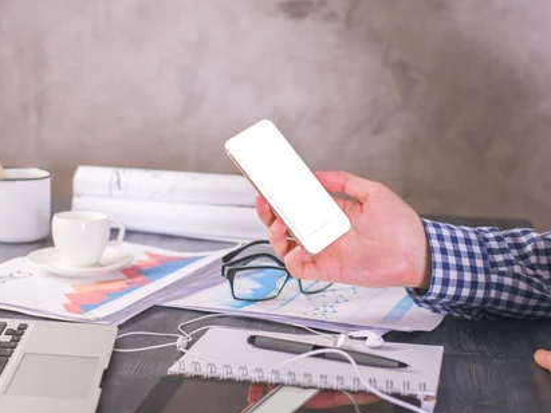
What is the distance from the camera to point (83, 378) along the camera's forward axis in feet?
2.24

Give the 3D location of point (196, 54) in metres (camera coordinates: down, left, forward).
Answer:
(-0.28, 0.15, 1.57)

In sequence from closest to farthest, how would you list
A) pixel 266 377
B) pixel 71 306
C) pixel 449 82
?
pixel 266 377, pixel 71 306, pixel 449 82

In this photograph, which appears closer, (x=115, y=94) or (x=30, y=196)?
(x=30, y=196)

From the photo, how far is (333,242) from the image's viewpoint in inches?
35.8

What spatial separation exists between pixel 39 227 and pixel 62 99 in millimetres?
466

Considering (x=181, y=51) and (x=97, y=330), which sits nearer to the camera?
(x=97, y=330)

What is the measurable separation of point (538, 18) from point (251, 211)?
0.65m

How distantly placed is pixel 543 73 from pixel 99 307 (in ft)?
3.22

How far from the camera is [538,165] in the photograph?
156 cm

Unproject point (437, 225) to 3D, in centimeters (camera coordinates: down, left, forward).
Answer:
(2, -19, 97)

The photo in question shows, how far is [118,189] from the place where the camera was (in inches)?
52.3

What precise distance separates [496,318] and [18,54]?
1068 millimetres

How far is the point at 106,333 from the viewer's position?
0.79 metres

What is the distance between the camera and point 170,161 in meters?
1.63

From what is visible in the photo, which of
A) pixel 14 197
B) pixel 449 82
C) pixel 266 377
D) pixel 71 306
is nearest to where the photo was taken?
pixel 266 377

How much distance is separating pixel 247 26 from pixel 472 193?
0.52m

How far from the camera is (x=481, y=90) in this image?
154cm

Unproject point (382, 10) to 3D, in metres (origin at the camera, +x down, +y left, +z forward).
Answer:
(-0.35, -0.19, 1.53)

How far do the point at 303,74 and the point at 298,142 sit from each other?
127mm

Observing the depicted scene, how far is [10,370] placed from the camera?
0.67 metres

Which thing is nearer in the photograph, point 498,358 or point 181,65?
point 498,358

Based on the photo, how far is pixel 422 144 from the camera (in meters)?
1.56
